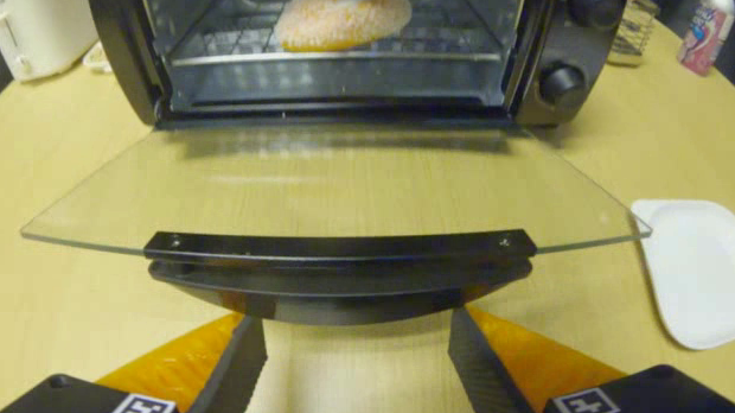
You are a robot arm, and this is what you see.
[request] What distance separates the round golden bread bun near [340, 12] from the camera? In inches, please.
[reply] 8.2
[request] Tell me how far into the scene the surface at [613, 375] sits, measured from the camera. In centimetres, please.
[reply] 8.5
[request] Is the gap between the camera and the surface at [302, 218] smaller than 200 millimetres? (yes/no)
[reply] no
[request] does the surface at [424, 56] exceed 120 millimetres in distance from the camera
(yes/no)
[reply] yes
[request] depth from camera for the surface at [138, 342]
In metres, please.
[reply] 0.187
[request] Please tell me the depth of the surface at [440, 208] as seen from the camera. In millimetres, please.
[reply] 248
